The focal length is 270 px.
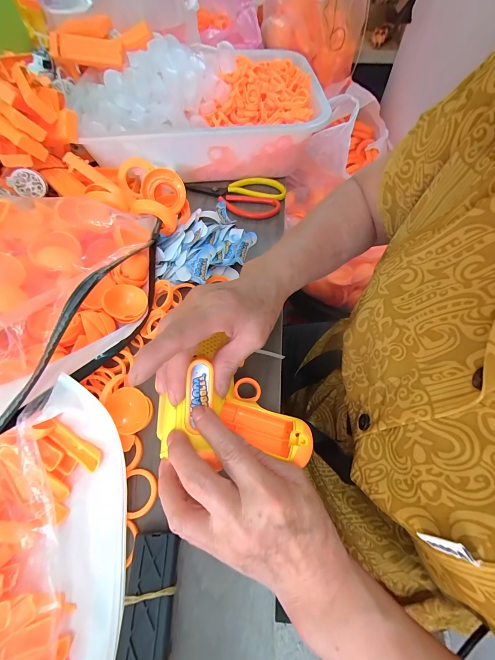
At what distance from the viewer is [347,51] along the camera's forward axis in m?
0.66

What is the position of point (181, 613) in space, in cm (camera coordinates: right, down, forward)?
(-4.6, 19.7, 19.0)

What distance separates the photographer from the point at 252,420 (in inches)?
9.55

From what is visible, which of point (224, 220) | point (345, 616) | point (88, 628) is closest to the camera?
point (345, 616)

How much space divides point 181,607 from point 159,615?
0.073 ft

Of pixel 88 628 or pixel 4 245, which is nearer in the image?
pixel 88 628

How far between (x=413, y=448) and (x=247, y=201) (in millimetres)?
381

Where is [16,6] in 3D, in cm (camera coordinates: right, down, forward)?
(-39.7, -55.5, 46.9)

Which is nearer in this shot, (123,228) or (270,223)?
(123,228)

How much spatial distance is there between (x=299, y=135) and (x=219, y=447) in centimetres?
40.7

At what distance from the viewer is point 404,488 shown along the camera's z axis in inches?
6.61

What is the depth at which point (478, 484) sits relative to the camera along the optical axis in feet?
0.43

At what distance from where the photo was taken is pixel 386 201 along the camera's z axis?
0.27m

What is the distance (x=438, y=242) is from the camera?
16.5 cm

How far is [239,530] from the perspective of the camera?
15.5cm

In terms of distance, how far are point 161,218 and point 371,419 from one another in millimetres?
319

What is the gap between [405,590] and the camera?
25.6 centimetres

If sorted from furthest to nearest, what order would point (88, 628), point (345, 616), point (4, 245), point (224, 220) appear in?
point (224, 220)
point (4, 245)
point (88, 628)
point (345, 616)

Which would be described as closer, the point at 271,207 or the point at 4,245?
the point at 4,245

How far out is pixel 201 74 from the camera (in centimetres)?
43.2

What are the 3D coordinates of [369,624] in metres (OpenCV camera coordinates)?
(0.070, 0.169, 0.157)

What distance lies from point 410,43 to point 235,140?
59.6cm

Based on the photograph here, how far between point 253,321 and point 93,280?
13.7 centimetres
